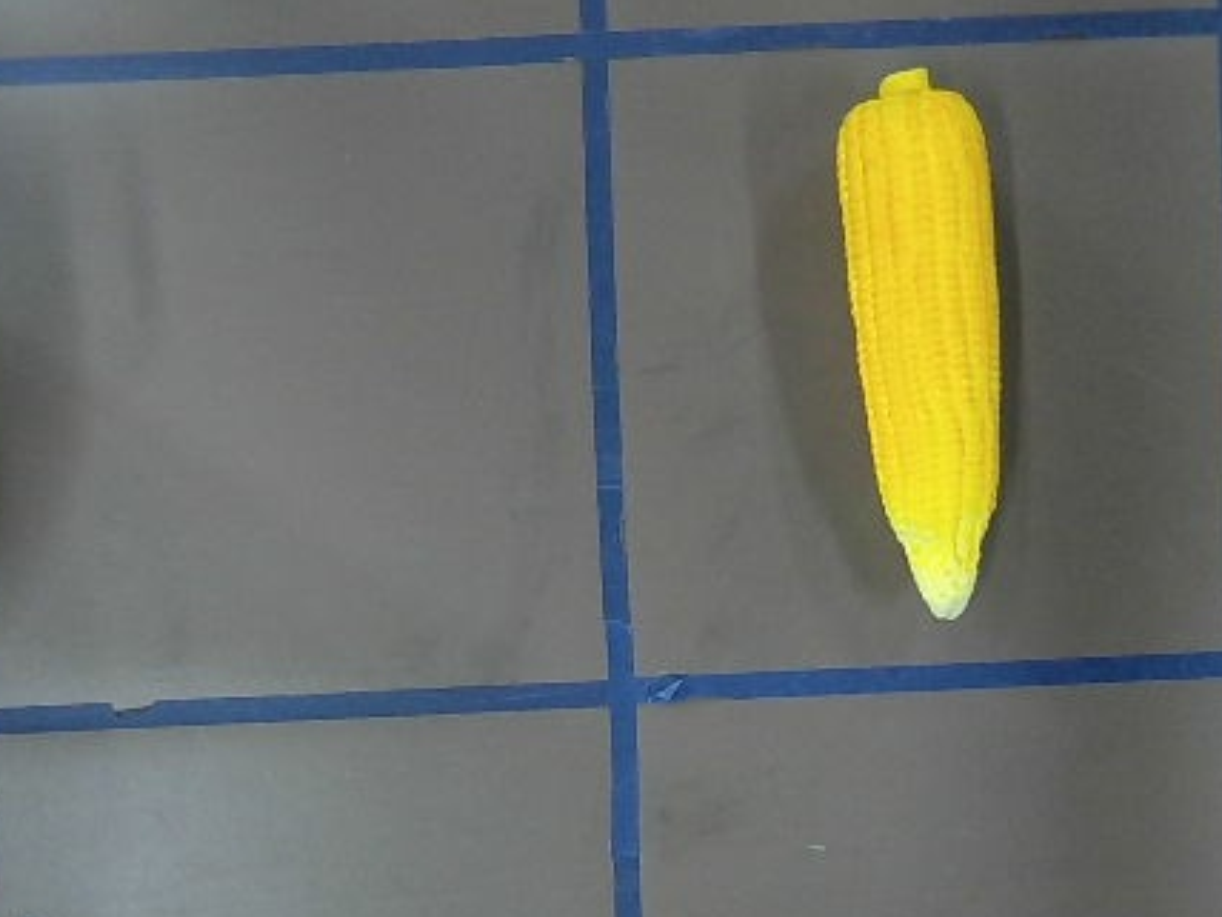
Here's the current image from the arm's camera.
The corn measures 5cm across.
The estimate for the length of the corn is 19cm.
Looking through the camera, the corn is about 44cm away.
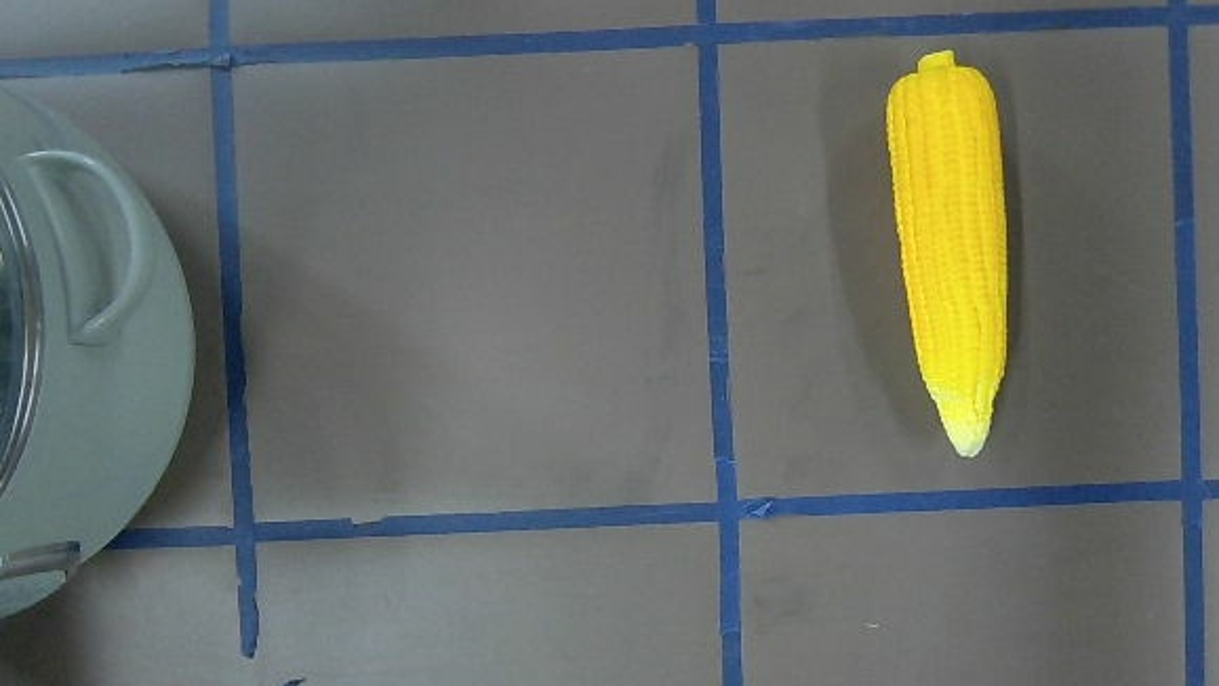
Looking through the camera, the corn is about 44cm away.
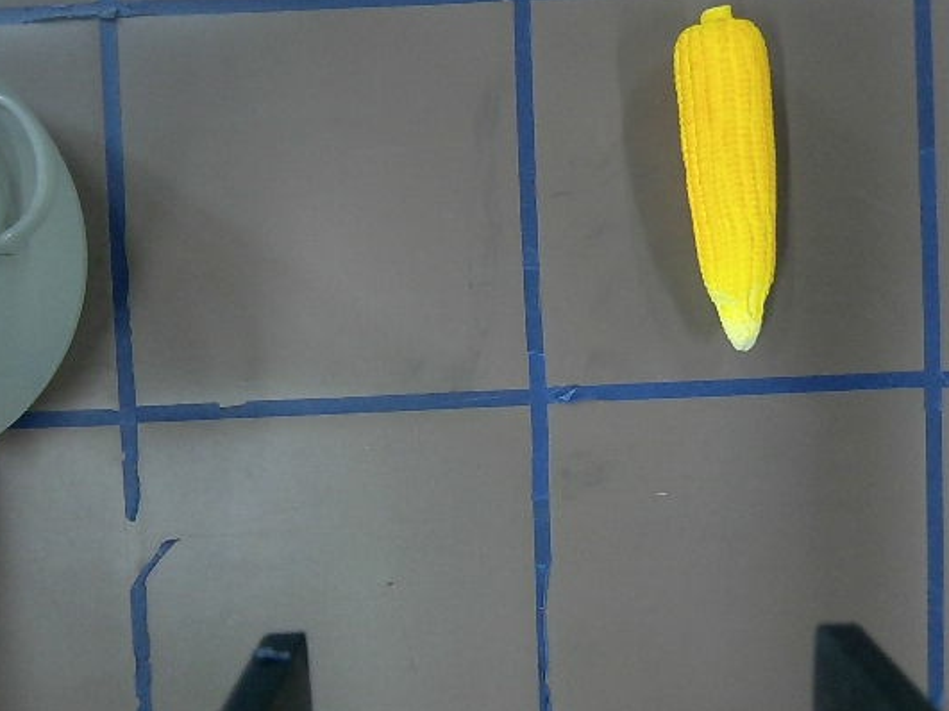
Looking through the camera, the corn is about 44cm away.
